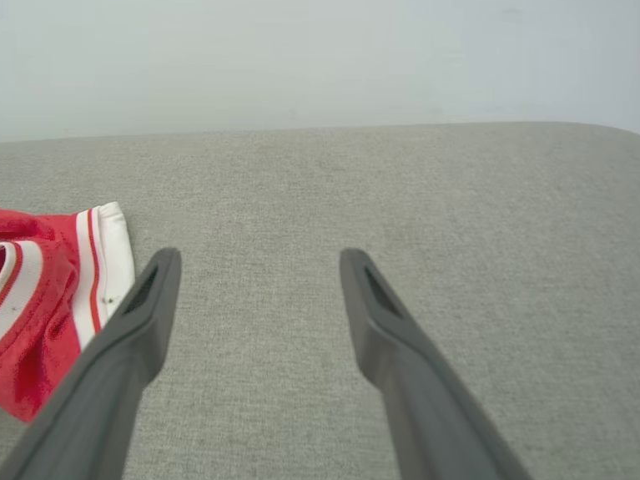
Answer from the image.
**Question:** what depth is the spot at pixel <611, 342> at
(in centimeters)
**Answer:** 23.9

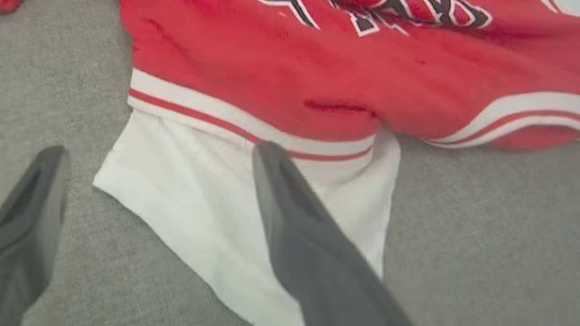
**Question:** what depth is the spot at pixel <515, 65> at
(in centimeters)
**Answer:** 27.0

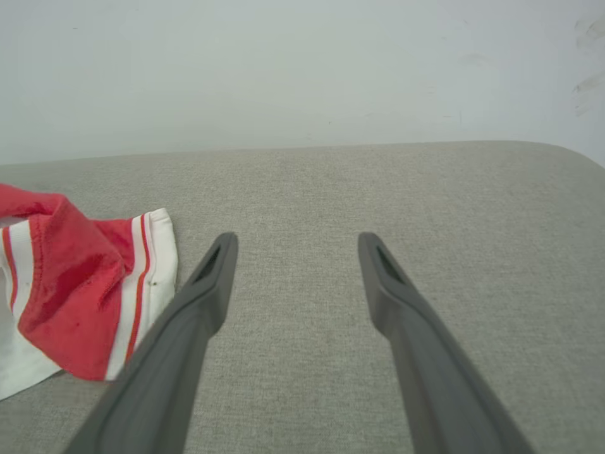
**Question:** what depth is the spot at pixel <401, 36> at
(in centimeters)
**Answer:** 47.1

